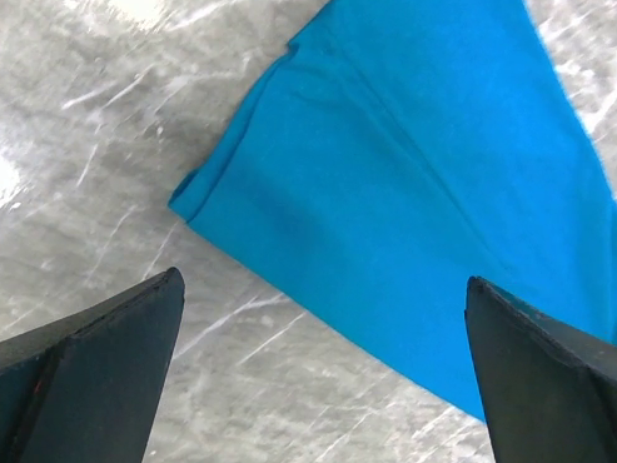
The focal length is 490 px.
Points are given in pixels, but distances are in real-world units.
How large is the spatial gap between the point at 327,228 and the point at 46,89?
0.485 ft

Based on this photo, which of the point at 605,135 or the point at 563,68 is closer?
the point at 563,68

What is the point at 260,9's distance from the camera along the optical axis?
0.743ft

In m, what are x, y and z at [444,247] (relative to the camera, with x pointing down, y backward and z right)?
(0.010, -0.312, 0.088)

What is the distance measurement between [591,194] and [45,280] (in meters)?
0.350

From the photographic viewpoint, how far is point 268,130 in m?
0.244

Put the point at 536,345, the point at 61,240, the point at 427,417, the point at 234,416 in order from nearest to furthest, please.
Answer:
the point at 536,345 < the point at 61,240 < the point at 234,416 < the point at 427,417

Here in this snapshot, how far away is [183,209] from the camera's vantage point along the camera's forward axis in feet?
0.792

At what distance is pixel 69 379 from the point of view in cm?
9.2

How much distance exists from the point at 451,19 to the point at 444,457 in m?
0.328

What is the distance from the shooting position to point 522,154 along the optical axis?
1.010ft

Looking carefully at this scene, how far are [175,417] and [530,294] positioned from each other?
25.9 cm

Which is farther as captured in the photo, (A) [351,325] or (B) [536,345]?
(A) [351,325]

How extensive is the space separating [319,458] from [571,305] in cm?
23.1

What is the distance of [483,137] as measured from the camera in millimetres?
293

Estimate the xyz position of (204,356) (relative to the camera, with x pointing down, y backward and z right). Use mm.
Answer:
(69, -276, -57)

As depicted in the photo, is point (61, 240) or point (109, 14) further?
point (61, 240)

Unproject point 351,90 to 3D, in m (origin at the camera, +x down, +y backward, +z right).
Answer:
(-0.073, -0.253, 0.022)

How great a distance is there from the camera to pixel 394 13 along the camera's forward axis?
0.248 metres

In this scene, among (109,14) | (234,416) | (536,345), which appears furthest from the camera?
(234,416)

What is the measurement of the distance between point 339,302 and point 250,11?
0.166m

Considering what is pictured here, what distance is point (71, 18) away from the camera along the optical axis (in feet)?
0.661

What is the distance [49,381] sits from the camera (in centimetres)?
8.6
